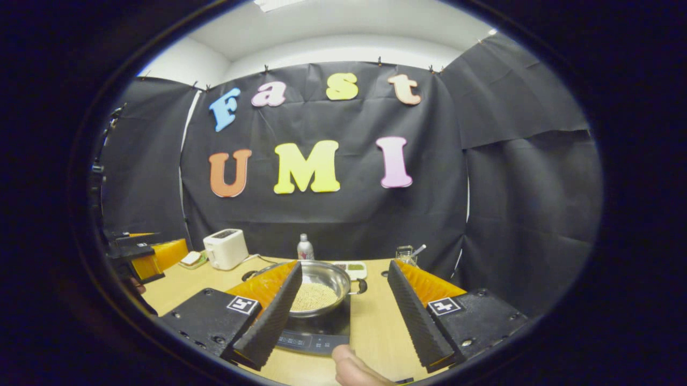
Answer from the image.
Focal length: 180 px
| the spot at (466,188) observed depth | 789 millimeters |
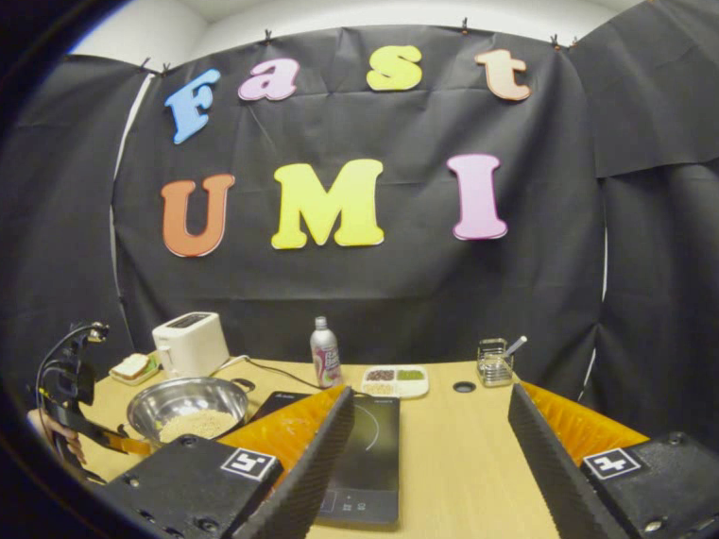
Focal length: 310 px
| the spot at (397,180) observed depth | 898 millimeters |
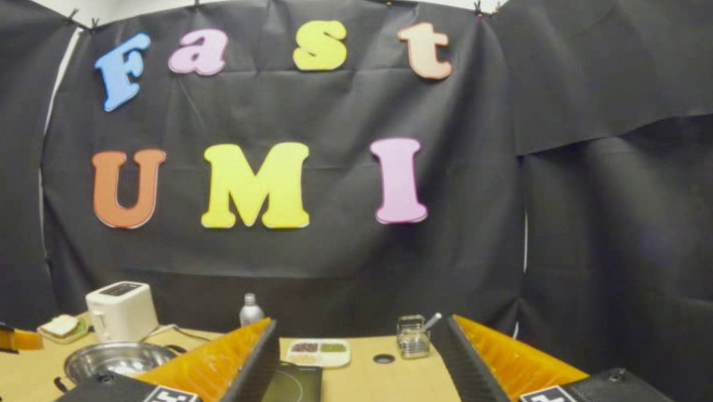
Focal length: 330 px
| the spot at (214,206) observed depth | 964 millimeters |
